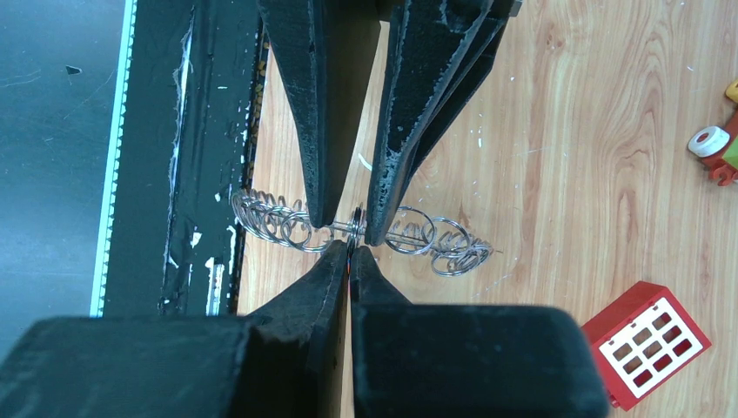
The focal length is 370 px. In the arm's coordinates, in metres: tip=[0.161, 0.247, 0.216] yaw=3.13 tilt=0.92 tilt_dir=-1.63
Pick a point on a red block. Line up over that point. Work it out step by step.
Red block: at (647, 339)
Going straight down, the gripper lands at: (349, 235)
Gap right in the image ~ 0.257 m
Gap up in the image ~ -0.092 m
Image right, in the arm's axes = (cos(yaw), sin(yaw)) = (cos(3.13), sin(3.13)) = (-1.000, 0.012)
Image up, in the arm's axes = (-sin(yaw), cos(yaw)) = (-0.012, -1.000)
Move = gap right * image right + gap up * image up = 0.257 * (-1.000, 0.012) + (-0.092) * (-0.012, -1.000) = (-0.256, 0.095) m
New position = tip + move = (0.161, 0.247) + (-0.256, 0.095) = (-0.095, 0.342) m
Distance to move = sqrt((-0.256)**2 + 0.095**2) = 0.273 m
Already lined up (within 0.02 m)? 0.273 >= 0.02, so no
